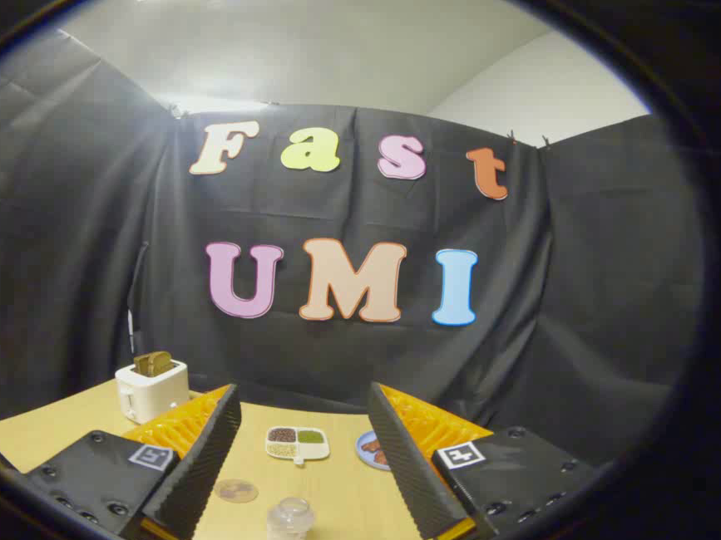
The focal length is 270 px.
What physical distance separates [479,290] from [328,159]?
2.667ft

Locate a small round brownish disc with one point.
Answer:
[236,491]

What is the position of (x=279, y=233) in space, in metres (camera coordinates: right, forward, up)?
(-0.294, 0.960, 0.155)

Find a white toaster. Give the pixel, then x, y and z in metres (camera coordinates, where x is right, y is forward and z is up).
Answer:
(151, 390), at (-0.468, 0.431, -0.322)

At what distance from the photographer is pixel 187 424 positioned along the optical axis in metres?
0.079

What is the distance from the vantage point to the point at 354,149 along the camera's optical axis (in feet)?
3.379

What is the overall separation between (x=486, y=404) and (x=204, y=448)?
101.2 cm

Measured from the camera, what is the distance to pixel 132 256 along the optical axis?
872 millimetres

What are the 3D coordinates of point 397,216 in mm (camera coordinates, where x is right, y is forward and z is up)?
(138, 978, 224)

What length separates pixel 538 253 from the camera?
34.62 inches

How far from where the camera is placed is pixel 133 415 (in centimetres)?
38.6

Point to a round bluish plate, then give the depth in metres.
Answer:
(371, 450), 0.522 metres

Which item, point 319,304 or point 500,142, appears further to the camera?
point 500,142

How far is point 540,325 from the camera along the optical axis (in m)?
0.816

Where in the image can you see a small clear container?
(289, 520)

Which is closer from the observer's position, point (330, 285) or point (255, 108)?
point (330, 285)

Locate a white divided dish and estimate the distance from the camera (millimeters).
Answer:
(297, 443), 515 millimeters

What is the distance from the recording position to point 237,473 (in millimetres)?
359

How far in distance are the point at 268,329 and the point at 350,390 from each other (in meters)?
0.386

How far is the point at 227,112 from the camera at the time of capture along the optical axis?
41.95 inches

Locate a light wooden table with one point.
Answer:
(348, 504)

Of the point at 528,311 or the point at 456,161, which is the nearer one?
the point at 528,311

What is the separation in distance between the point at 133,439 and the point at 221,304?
0.968 m
